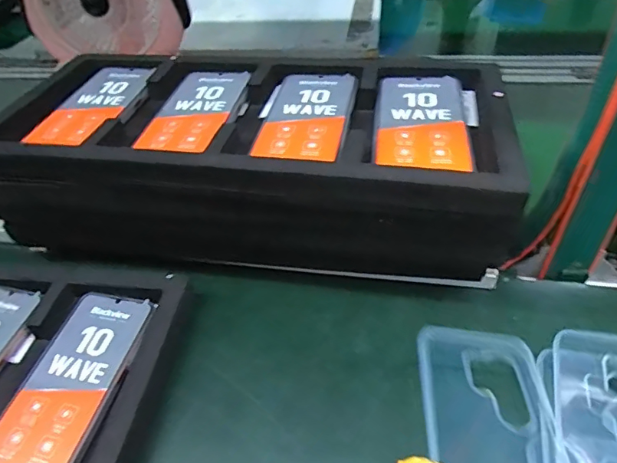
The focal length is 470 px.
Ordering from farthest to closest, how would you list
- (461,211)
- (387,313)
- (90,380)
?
1. (387,313)
2. (90,380)
3. (461,211)

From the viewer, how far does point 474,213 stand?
0.349 metres

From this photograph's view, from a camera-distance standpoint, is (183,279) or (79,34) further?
(79,34)

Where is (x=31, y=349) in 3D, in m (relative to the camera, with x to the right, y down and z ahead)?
(-0.255, 0.108, 0.424)

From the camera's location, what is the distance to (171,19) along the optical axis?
707 millimetres

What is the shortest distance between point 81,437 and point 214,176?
0.224 metres

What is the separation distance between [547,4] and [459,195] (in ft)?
3.574

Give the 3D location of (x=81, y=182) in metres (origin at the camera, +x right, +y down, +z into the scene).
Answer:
(-0.201, -0.043, 0.409)

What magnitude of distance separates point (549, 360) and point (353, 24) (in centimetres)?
78.3

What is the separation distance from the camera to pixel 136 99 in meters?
0.507

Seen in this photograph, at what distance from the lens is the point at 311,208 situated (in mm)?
386

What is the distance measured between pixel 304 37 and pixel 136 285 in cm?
67.7

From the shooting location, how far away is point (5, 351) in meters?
0.413

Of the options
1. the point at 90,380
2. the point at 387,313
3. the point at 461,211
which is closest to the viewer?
the point at 461,211

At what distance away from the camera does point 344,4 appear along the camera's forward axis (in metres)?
1.262

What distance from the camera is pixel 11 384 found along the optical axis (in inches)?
15.72

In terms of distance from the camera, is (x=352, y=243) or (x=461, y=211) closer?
(x=461, y=211)

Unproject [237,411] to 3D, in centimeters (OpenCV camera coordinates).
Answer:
(-5.7, 14.5, 37.8)

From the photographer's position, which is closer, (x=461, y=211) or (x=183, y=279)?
(x=461, y=211)

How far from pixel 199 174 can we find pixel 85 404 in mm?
206

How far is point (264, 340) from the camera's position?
0.426 metres

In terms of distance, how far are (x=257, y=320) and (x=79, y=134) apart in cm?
25.1

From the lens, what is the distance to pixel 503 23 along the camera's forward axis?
118.4cm
